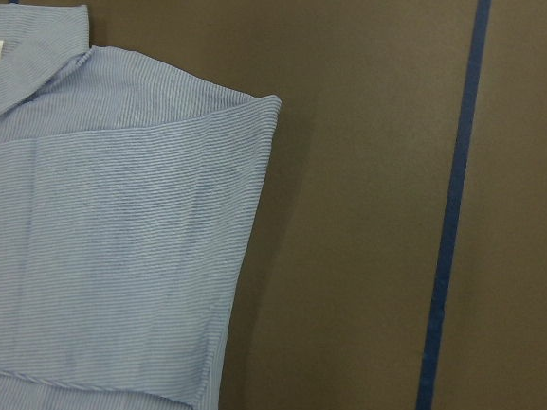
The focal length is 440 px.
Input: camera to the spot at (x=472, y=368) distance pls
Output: 28.9 cm
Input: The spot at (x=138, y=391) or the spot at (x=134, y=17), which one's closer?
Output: the spot at (x=138, y=391)
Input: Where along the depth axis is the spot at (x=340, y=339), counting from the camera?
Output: 30.2 cm
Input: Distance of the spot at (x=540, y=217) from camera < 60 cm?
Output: yes
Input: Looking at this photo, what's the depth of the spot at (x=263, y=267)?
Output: 31.8 cm
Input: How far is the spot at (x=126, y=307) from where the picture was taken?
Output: 31.8 cm
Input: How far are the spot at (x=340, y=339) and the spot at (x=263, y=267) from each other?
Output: 7.4 cm
